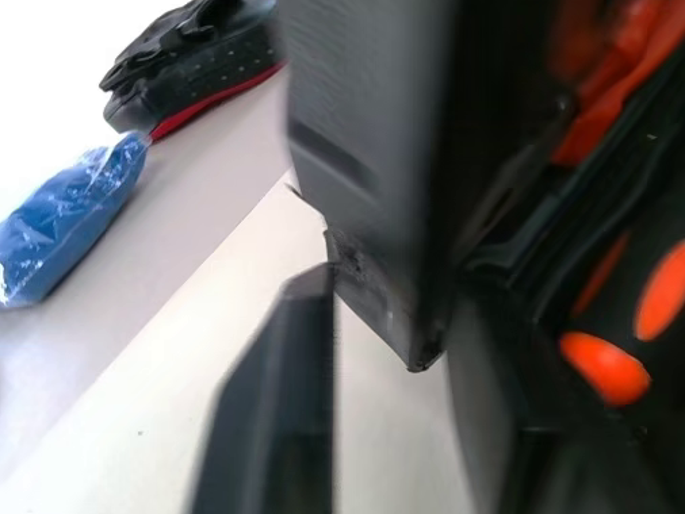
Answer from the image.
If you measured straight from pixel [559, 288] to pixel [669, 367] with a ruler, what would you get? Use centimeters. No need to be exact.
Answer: 3
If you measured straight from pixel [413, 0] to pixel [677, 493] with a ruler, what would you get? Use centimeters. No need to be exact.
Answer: 9
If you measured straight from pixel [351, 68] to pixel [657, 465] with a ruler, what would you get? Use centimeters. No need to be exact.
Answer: 8
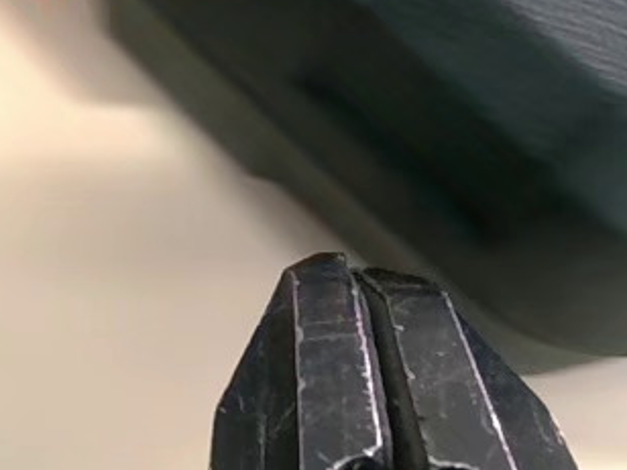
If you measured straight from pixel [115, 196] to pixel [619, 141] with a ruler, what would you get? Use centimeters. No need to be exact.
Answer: 8
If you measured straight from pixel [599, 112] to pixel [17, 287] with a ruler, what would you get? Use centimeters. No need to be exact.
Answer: 9
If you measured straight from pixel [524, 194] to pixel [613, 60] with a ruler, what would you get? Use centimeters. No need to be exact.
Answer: 2
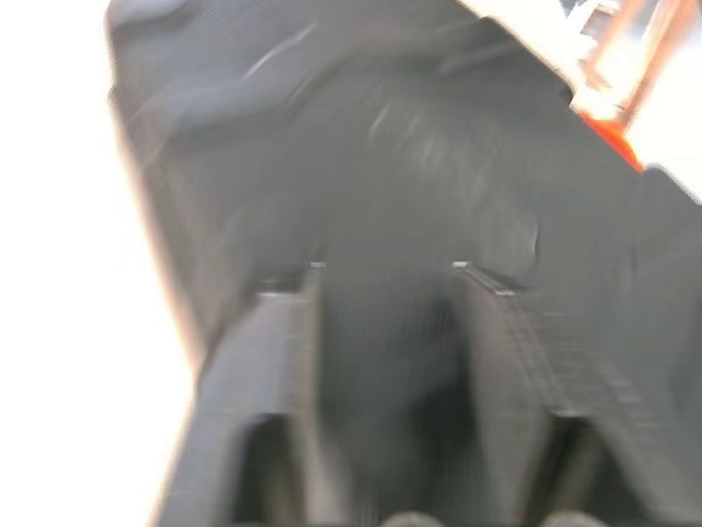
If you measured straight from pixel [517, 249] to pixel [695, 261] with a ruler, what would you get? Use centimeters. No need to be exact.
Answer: 6
